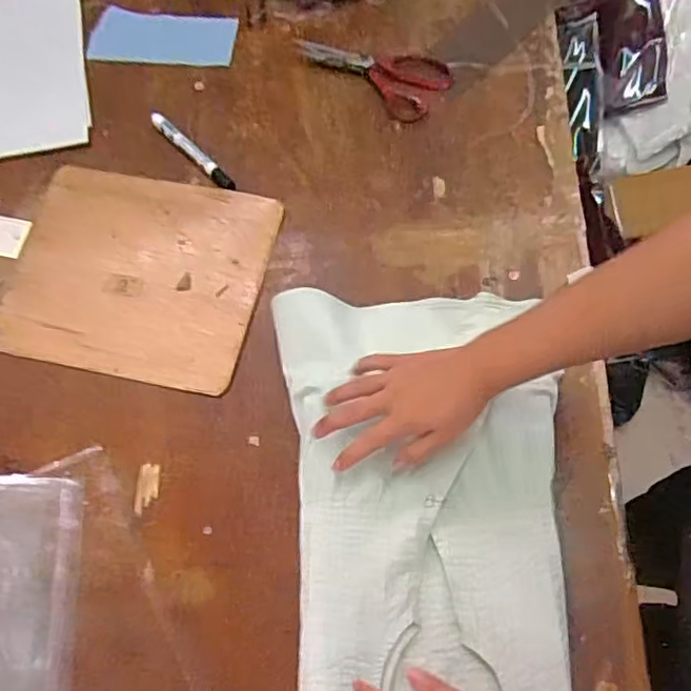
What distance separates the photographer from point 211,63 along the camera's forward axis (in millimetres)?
868

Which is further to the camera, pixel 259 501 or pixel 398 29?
pixel 398 29

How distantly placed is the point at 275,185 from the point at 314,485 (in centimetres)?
37.6

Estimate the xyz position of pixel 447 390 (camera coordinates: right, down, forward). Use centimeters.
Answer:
(9.2, 4.4, 51.7)

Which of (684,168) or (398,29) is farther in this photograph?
(684,168)

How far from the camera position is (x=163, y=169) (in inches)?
31.65

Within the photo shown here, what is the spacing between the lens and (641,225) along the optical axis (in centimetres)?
128.7

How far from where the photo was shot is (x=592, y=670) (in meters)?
0.487

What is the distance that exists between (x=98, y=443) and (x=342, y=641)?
1.090 feet

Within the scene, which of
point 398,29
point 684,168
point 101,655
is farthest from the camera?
point 684,168

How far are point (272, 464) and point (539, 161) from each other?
477 millimetres

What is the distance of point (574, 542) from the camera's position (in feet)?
1.766

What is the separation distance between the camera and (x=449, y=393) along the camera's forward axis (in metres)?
0.517

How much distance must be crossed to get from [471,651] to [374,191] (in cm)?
52.2

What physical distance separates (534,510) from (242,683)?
329mm

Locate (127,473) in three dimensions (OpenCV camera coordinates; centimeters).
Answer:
(-22.3, 14.1, 63.5)

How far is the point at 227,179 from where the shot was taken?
0.775 metres

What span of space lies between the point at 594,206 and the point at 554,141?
0.537m

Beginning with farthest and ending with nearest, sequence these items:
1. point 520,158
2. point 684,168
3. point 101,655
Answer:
point 684,168
point 520,158
point 101,655

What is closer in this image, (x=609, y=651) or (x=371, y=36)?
(x=609, y=651)

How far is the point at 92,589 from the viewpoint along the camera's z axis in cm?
58.2

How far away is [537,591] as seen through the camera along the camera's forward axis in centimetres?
50.9

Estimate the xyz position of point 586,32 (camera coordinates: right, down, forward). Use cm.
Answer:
(48.8, -59.5, 128.8)
